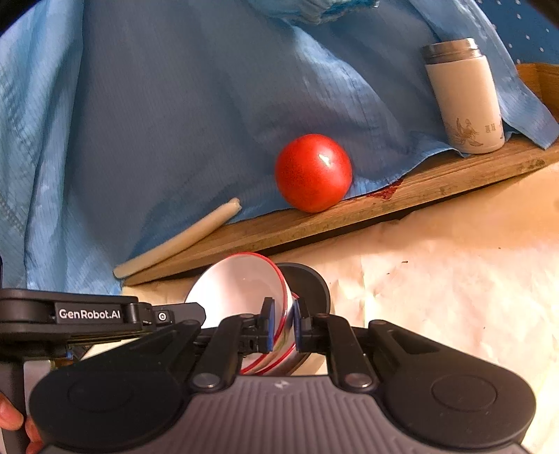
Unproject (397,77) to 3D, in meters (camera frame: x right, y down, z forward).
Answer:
(0.118, -0.172, 0.209)

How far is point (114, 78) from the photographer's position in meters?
0.233

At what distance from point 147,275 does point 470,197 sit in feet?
1.336

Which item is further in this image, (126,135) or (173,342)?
(126,135)

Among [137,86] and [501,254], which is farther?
[137,86]

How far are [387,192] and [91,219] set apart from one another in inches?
15.48

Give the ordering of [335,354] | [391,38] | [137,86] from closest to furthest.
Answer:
[335,354], [391,38], [137,86]

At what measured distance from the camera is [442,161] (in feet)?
0.667

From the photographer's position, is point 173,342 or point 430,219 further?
point 430,219

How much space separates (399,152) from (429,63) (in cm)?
10.3

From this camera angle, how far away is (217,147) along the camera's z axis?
0.288 metres

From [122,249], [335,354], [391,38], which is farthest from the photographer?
[122,249]

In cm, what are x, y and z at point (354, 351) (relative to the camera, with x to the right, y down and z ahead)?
(2.1, 3.2, 7.0)

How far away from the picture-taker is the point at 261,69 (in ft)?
0.652

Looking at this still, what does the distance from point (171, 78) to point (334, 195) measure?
23.4 centimetres

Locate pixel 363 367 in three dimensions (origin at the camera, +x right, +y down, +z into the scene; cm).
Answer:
(2.1, 3.3, 6.0)

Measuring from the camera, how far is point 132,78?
0.778 feet

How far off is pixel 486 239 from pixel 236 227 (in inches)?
10.59

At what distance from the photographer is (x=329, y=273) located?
257mm

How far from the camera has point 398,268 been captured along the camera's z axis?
22.4 centimetres

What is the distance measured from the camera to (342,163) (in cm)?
21.4

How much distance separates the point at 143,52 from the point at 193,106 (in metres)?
0.111

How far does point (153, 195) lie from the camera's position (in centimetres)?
31.7
